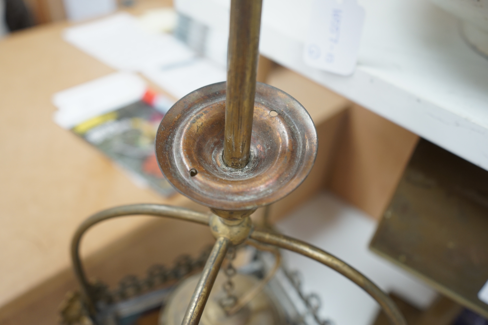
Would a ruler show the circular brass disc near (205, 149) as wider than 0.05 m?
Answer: yes
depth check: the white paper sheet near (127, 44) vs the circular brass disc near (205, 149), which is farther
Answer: The white paper sheet lies farther out.
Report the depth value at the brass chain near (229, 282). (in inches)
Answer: 15.6 in from the camera.
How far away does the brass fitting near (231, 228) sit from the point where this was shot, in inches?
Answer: The depth is 12.8 in.
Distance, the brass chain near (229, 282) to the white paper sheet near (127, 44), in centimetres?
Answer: Somewhere around 56.3 cm.
